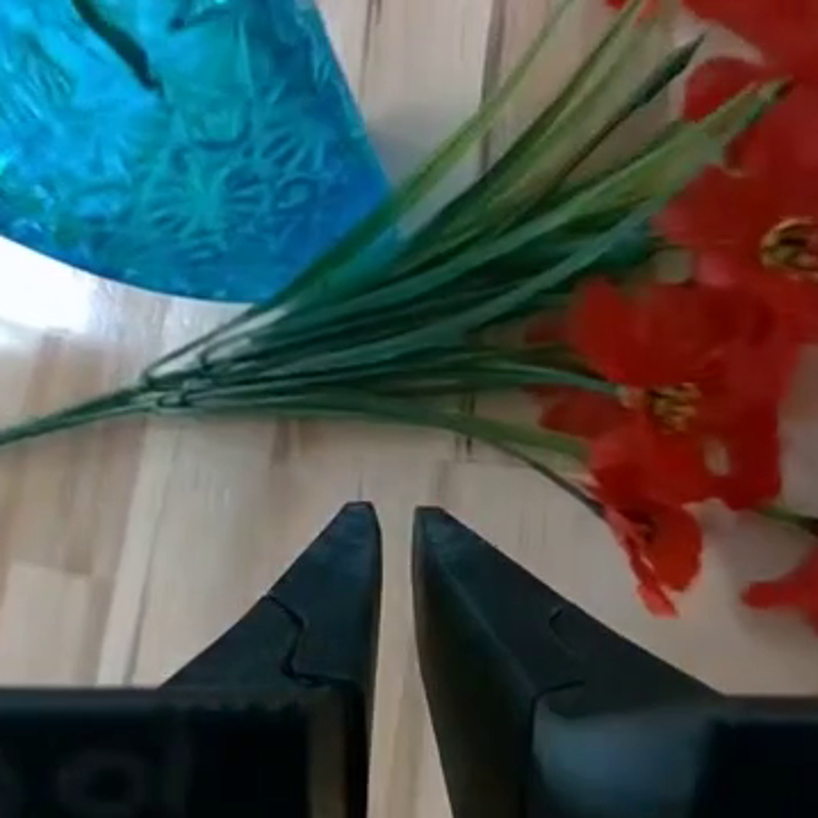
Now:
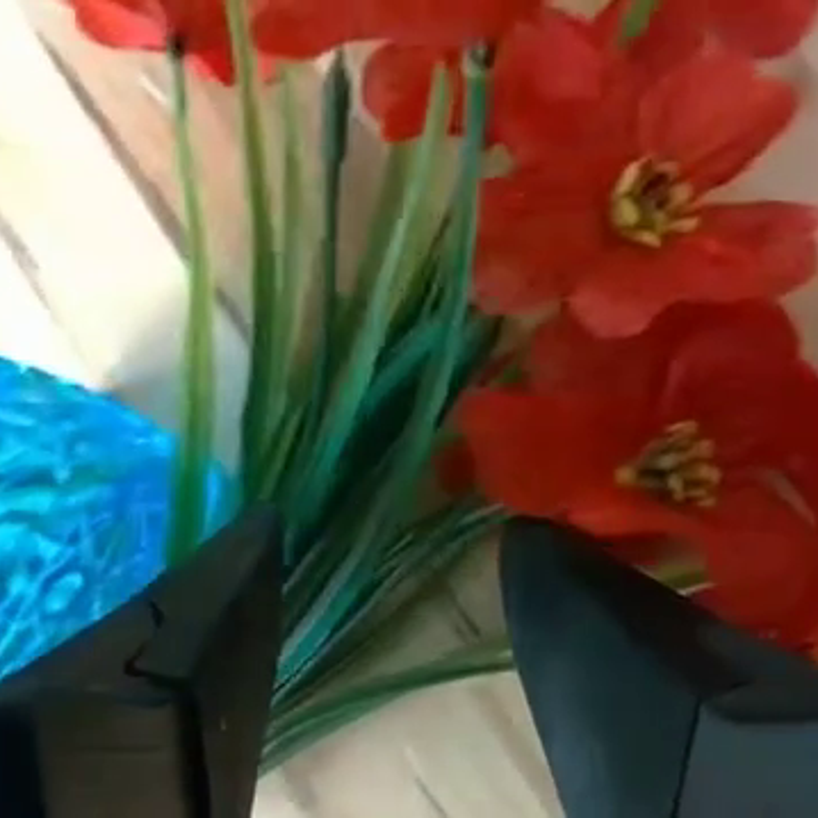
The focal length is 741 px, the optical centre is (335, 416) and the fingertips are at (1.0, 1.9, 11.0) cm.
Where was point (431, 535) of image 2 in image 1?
[490, 361]
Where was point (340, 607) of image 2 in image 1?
[381, 355]
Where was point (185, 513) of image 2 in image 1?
[348, 244]
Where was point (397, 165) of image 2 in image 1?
[670, 131]
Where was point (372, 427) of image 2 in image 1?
[519, 266]
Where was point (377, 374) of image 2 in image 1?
[541, 241]
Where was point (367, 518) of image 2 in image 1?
[453, 316]
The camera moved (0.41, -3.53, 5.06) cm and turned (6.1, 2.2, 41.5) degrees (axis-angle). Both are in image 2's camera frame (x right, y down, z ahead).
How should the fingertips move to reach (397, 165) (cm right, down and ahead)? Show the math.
Match in image 1: (670, 131)
Lens distortion: small
Corrected for the turn = (670, 131) rotated by (-6.1, -2.2, -41.5) degrees = (395, 84)
Shift in y = 84 − 165 = -81 px
Pixels from centre = 84 − 416 = -332 px
Depth = (focal length × move down − pixels from centre × move ahead) / shift = (741 × (-3.53) − (-332) × 5.06) / (-81) = (-2615.73 − (-1679.92)) / (-81) = -935.81 / (-81) = 11.6 cm
Right of the camera = (x − centre x) × depth / focal length = (397 − 335) × 11.6 / 741 = 1.0 cm
Down from the camera = (y − centre y) × depth / focal length = (165 − 416) × 11.6 / 741 = -3.9 cm
Offset = (right, down, depth) − fingertips = (1.0, -3.9, 11.6) − (1.0, 1.9, 11.0) = (0.0, -5.8, 0.6) cm
Would closing now pinch that exact spot? no
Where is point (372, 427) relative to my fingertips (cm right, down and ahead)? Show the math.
Match in image 1: (519, 266)
Lens distortion: small
Corrected for the turn = (519, 266) rotated by (-6.1, -2.2, -41.5) degrees = (373, 269)
Shift in y = 269 − 427 = -158 px
Pixels from centre = 269 − 416 = -147 px
Depth = (focal length × move down − pixels from centre × move ahead) / shift = (741 × (-3.53) − (-147) × 5.06) / (-158) = (-2615.73 − (-743.82)) / (-158) = -1871.91 / (-158) = 11.8 cm
Right of the camera = (x − centre x) × depth / focal length = (372 − 335) × 11.8 / 741 = 0.6 cm
Down from the camera = (y − centre y) × depth / focal length = (427 − 416) × 11.8 / 741 = 0.2 cm
Offset = (right, down, depth) − fingertips = (0.6, 0.2, 11.8) − (1.0, 1.9, 11.0) = (-0.4, -1.7, 0.8) cm
Would closing now pinch that exact spot? maybe
